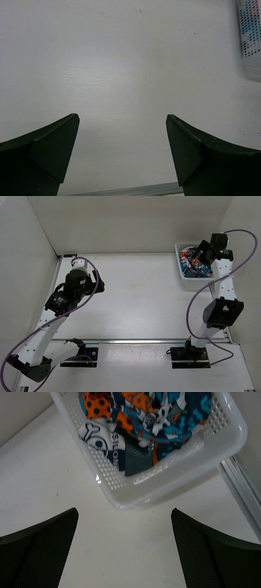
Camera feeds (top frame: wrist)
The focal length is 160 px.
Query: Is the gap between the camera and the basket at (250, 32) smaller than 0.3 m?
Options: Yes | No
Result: No
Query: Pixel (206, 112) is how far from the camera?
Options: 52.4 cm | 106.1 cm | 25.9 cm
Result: 52.4 cm
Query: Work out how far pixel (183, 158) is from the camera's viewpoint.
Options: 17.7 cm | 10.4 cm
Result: 10.4 cm
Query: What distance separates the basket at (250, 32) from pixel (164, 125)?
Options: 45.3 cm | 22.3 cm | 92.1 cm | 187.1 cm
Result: 45.3 cm
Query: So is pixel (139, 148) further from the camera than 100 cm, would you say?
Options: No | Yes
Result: No
